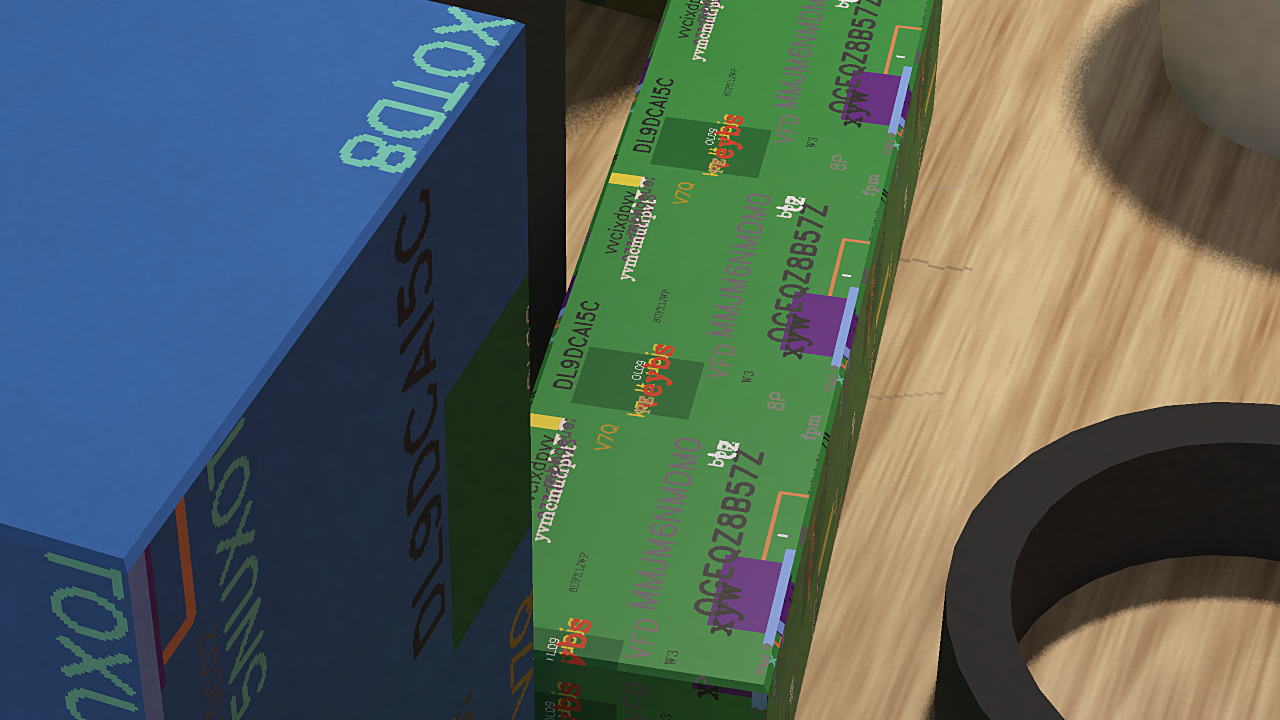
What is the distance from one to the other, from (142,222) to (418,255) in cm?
3.1

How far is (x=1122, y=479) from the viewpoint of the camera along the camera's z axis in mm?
508

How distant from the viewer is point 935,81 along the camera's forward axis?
0.607 meters

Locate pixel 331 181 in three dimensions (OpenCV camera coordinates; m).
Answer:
(-0.032, -0.018, 0.342)

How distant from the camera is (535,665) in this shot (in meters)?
0.454

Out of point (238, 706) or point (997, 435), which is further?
point (997, 435)

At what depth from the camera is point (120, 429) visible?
31.3cm

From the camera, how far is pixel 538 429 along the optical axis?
0.488 m

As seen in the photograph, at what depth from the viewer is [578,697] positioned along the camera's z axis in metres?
0.457

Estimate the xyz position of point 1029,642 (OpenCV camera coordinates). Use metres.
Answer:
(0.060, 0.043, 0.509)

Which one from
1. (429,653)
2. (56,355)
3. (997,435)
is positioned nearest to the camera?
(56,355)

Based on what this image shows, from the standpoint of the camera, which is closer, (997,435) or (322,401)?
(322,401)

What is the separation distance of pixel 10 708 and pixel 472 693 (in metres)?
0.098

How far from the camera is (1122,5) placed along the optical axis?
64.0 cm

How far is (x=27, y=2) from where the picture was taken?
1.200 ft

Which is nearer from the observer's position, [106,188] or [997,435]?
[106,188]

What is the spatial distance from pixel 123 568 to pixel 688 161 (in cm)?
24.9

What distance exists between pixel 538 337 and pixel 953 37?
5.09 inches

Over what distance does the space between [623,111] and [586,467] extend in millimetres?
144

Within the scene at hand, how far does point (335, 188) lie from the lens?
34.1cm

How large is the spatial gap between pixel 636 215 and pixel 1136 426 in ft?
0.279

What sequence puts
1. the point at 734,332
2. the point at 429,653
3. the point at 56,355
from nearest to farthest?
the point at 56,355
the point at 429,653
the point at 734,332

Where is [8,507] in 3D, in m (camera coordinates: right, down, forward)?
(-0.058, 0.014, 0.304)
